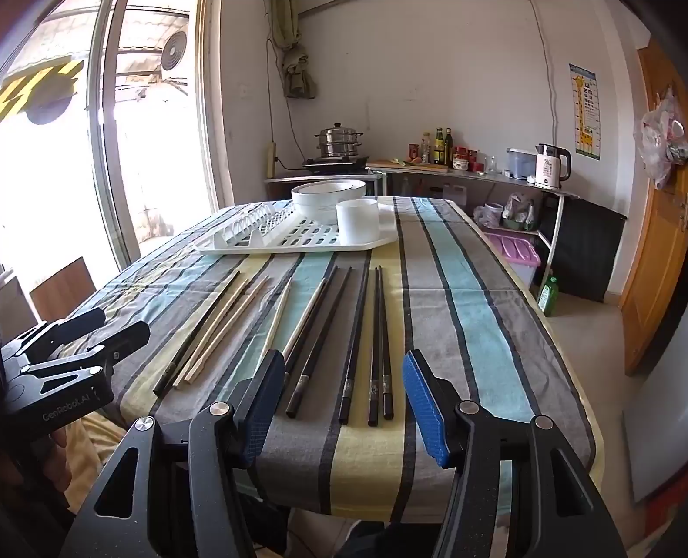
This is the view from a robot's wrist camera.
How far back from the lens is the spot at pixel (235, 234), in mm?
498 mm.
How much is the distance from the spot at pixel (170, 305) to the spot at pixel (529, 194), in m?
1.796 m.
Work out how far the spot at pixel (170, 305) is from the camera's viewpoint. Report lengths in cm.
30.9 cm.
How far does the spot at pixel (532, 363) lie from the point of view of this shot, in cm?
19.0 cm.
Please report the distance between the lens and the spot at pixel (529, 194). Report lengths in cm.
130.8 cm.
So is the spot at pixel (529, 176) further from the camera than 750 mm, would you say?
Yes.
